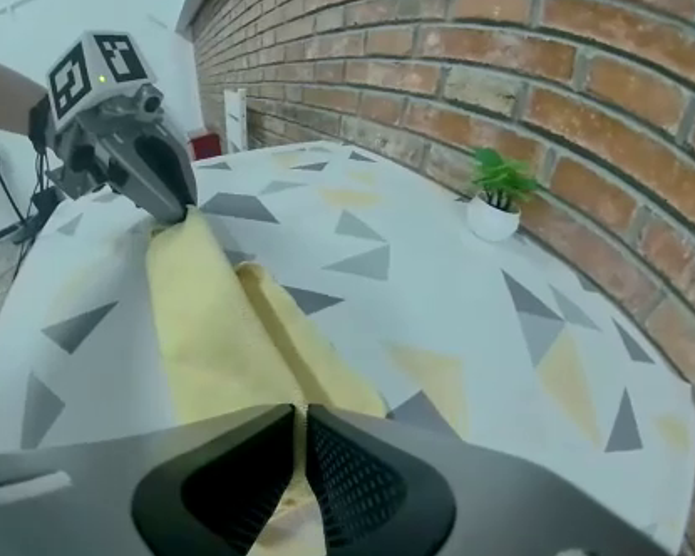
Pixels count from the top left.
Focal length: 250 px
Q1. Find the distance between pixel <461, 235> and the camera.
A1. 29.2 cm

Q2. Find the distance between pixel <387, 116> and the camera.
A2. 42.1 cm

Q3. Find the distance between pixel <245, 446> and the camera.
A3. 7.0 cm

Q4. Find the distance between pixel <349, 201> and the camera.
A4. 32.3 cm

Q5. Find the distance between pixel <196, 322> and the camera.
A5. 14.7 cm

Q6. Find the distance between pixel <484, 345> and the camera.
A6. 17.8 cm

